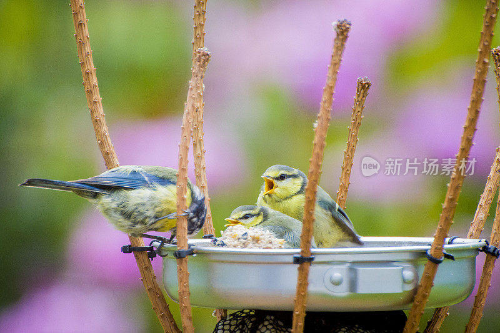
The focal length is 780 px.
Physically, the perched bird at <135, 198> is about 4.4 in in length.
Of the metal feeding bowl at <328, 274> and the cable tie around stick at <139, 249>, the camera is closer to the metal feeding bowl.
In the real world, the longest dimension of the metal feeding bowl at <328, 274> is about 6.4 in.
A gripper closing on the perched bird at <135, 198> needs an opening of about 1.6 in.
The Euclidean distance from the metal feeding bowl at <328, 274> to the wooden stick at <352, 139> measures 6.5 in.
The span of the wooden stick at <352, 139> from edge to edge is 0.3 in.
The camera sees the wooden stick at <352, 139> at a depth of 21.5 in.
